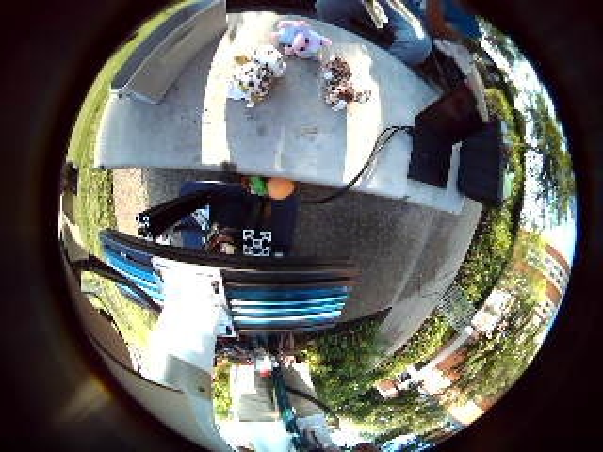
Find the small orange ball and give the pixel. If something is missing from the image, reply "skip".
[279, 189]
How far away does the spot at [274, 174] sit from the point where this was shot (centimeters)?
34.8 cm
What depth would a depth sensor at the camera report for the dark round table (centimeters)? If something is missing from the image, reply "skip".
skip
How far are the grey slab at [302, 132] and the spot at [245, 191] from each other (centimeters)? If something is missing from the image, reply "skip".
29.9 cm
